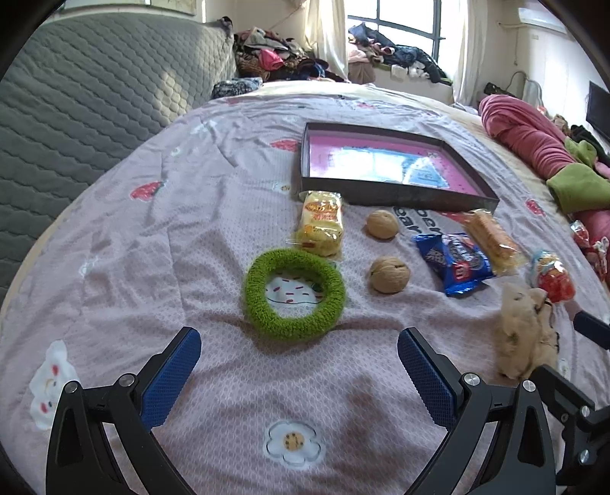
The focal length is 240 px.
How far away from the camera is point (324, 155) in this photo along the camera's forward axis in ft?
1.200

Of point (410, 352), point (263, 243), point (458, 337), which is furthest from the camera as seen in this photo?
point (263, 243)

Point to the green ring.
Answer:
[294,293]

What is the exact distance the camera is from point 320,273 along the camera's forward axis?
0.592ft

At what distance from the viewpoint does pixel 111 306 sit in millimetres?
164

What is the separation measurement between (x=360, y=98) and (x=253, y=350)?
37.05 inches

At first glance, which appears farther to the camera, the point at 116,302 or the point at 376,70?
the point at 376,70

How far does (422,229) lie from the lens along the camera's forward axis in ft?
0.827

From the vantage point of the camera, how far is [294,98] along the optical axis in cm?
68.4

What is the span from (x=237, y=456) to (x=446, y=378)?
0.122 meters

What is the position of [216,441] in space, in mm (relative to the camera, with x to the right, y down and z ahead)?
(-52, 110, 105)

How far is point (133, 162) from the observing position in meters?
0.365

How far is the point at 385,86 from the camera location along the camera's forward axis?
206.0 cm

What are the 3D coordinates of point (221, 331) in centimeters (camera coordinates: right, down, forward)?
(-5.8, 5.1, 15.8)

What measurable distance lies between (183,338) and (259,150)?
0.367 m

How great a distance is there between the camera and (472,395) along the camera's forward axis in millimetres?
53

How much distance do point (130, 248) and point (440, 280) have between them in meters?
0.320

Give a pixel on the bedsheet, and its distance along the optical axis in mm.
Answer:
[153, 243], 217 mm

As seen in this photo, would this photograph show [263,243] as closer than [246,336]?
No

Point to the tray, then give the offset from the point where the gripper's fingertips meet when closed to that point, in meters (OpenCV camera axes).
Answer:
(389, 194), offset (0.109, -0.118, 0.138)
